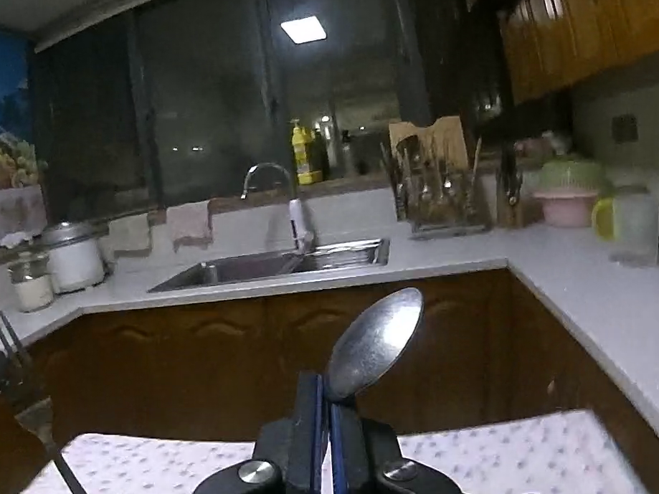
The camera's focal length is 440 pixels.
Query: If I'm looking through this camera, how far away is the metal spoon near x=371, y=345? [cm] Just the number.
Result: 11.3
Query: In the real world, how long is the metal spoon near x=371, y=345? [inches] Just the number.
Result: 1.5
